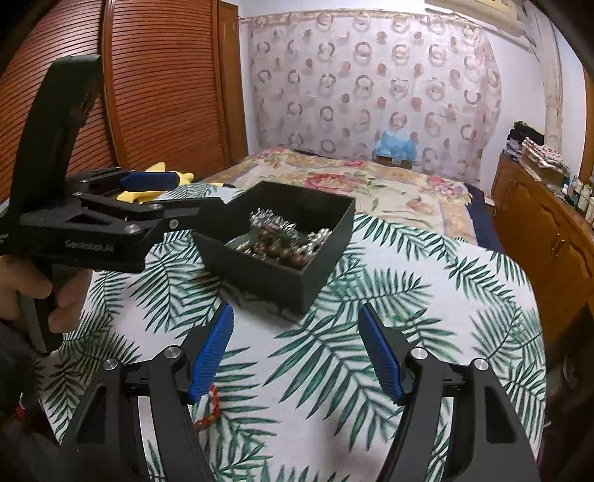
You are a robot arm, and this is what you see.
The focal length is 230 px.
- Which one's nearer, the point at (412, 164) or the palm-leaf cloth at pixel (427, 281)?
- the palm-leaf cloth at pixel (427, 281)
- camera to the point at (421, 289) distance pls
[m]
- 0.208 meters
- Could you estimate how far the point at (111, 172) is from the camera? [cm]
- 13.9 centimeters
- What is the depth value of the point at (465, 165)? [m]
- 1.456 meters
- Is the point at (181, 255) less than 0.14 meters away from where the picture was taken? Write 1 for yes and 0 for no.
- 0
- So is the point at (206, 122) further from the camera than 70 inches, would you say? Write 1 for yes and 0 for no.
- 0
